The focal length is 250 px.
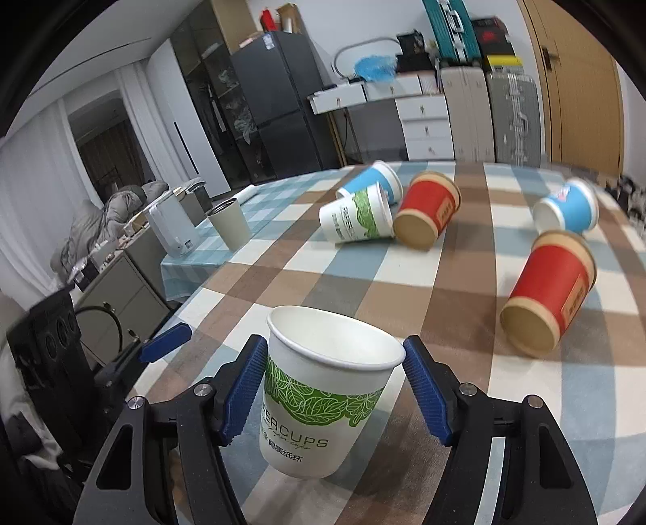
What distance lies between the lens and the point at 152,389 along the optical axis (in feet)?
0.735

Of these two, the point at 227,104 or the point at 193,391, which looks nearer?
the point at 193,391

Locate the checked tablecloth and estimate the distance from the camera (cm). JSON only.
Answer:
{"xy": [404, 283], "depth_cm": 24.1}

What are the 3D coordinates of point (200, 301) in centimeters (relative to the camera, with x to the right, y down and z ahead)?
(-20.4, 3.5, 33.9)

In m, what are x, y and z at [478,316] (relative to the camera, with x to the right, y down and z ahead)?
(0.123, 0.032, 0.183)

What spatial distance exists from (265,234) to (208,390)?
40.4cm

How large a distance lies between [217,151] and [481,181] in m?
3.101

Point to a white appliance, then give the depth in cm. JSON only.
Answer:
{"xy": [170, 226], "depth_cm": 69.1}

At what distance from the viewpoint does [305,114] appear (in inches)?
68.29

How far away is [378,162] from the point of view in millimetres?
344

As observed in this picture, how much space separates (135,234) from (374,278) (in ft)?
3.667

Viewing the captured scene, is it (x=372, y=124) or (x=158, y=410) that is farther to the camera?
(x=372, y=124)

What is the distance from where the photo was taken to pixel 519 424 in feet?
0.179

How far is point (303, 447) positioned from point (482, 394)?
0.078 m

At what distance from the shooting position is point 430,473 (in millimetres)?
108

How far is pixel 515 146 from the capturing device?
1.141m

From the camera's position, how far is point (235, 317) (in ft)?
0.928

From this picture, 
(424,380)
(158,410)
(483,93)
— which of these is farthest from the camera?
(483,93)

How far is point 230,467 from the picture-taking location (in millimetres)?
140
